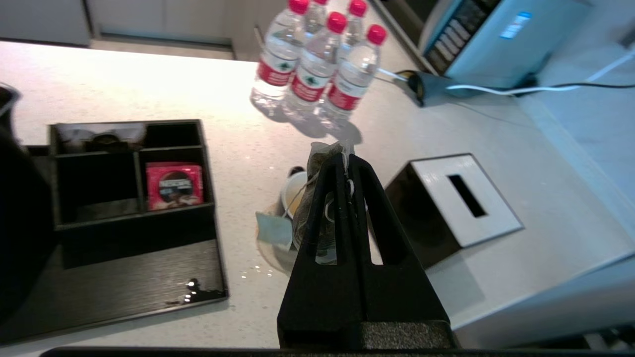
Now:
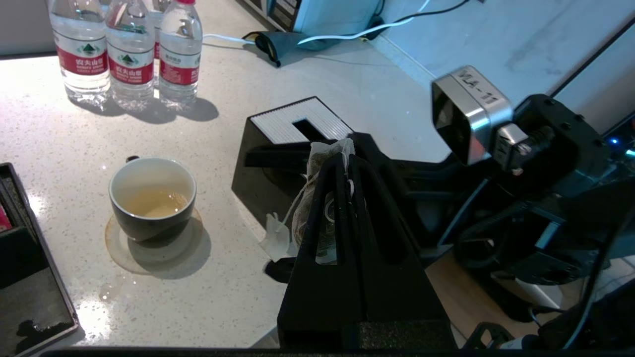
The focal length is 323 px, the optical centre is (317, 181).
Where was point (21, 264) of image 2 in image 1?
[199, 231]
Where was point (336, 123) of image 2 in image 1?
[487, 186]
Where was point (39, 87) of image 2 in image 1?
[232, 86]
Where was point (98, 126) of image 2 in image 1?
[267, 128]
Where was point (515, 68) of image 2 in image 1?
out of view
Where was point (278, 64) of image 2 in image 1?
[421, 104]
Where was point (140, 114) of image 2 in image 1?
[299, 125]
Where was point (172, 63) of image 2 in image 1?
[343, 90]
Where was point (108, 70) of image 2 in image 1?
[289, 84]
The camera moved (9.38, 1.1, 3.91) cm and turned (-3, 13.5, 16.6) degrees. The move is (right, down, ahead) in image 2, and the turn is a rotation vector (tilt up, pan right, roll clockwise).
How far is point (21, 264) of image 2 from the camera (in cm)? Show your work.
Same point in image 1: (199, 231)
Lens distortion: small
Corrected for the turn = (199, 231) rotated by (3, -13.5, -16.6) degrees = (126, 266)
Parallax in x = 126 − 21 = 105 px
Pixels from centre = 126 − 317 = -191 px
Depth = (focal length × move right − pixels from centre × move ahead) ÷ parallax = (323 × 9.38 − (-191) × 3.91) ÷ 105 = (3029.74 − (-746.81)) ÷ 105 = 3776.55 ÷ 105 = 36.0 cm
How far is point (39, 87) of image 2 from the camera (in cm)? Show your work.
Same point in image 1: (232, 86)
Lens distortion: small
Corrected for the turn = (232, 86) rotated by (3, -13.5, -16.6) degrees = (112, 100)
Parallax in x = 112 − 39 = 73 px
Pixels from centre = 112 − 317 = -205 px
Depth = (focal length × move right − pixels from centre × move ahead) ÷ parallax = (323 × 9.38 − (-205) × 3.91) ÷ 73 = (3029.74 − (-801.55)) ÷ 73 = 3831.29 ÷ 73 = 52.5 cm
